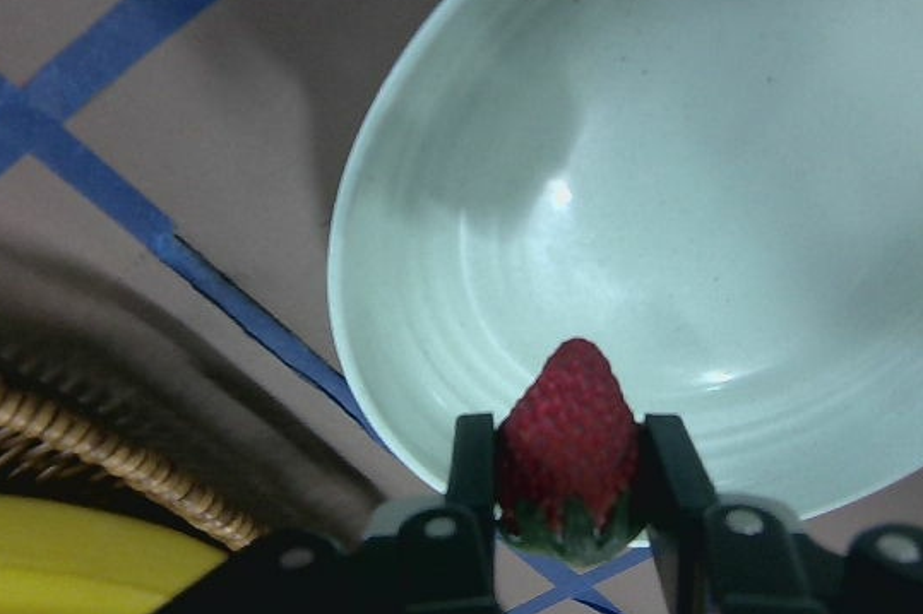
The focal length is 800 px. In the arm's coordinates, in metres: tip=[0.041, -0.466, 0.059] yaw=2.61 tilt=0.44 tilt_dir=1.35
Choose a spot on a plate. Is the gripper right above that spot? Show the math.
Plate: at (716, 129)
Spot straight below the gripper: (572, 453)
Error right in the image ≈ 0.042 m
Error up in the image ≈ 0.042 m
Image right, in the arm's axes = (cos(yaw), sin(yaw)) = (cos(2.61), sin(2.61)) = (-0.862, 0.507)
Image up, in the arm's axes = (-sin(yaw), cos(yaw)) = (-0.507, -0.862)
Move = error right × image right + error up × image up = 0.042 × (-0.862, 0.507) + 0.042 × (-0.507, -0.862) = (-0.057, -0.015) m
Goal = tip + move = (0.041, -0.466) + (-0.057, -0.015) = (-0.016, -0.481) m
Length of the move = √((-0.057)² + (-0.015)²) = 0.059 m
Lined up (within 0.02 m)? 0.059 ≥ 0.02, so no
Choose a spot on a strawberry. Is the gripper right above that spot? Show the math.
Strawberry: at (567, 440)
Spot straight below the gripper: (572, 453)
Error right in the image ≈ -0.003 m
Error up in the image ≈ 0.019 m
Image right, in the arm's axes = (cos(yaw), sin(yaw)) = (cos(2.61), sin(2.61)) = (-0.862, 0.507)
Image up, in the arm's axes = (-sin(yaw), cos(yaw)) = (-0.507, -0.862)
Move = error right × image right + error up × image up = -0.003 × (-0.862, 0.507) + 0.019 × (-0.507, -0.862) = (-0.007, -0.018) m
Goal = tip + move = (0.041, -0.466) + (-0.007, -0.018) = (0.034, -0.484) m
Length of the move = √((-0.007)² + (-0.018)²) = 0.019 m
Lined up (within 0.02 m)? 0.019 < 0.02, so yes
